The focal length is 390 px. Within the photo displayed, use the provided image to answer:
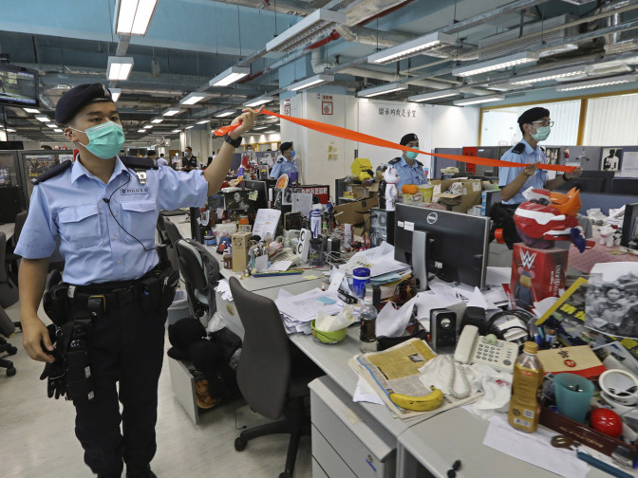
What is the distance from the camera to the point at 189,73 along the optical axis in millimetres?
10617

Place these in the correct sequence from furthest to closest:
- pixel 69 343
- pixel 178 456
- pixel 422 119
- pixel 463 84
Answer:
pixel 422 119, pixel 463 84, pixel 178 456, pixel 69 343

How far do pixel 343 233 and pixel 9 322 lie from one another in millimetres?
2607

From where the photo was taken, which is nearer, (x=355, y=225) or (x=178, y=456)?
(x=178, y=456)

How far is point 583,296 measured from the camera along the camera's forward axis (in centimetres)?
130

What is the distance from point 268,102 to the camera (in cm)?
1119

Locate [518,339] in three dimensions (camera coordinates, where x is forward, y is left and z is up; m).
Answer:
(1.43, -0.74, -0.37)

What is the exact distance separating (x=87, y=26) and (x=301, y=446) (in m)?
7.04

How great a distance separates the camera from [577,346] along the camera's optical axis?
1.28 meters

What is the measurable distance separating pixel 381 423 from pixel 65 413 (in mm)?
2273

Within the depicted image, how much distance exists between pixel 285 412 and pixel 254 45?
7.29m

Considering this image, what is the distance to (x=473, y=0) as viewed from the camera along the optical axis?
549 centimetres

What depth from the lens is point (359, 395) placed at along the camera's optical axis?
125 centimetres

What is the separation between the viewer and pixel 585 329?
4.27 ft

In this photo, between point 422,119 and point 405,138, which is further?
point 422,119

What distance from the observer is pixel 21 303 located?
1491mm

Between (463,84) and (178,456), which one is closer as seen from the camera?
(178,456)

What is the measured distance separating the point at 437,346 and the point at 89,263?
1.41 metres

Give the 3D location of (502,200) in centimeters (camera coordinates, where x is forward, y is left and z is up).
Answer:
(309, -147, 31)

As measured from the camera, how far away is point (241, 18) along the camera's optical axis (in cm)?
684

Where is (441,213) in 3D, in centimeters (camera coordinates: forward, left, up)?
(203, -65, 13)

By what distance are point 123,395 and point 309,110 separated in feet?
26.8

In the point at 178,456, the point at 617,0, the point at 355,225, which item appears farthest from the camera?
the point at 617,0
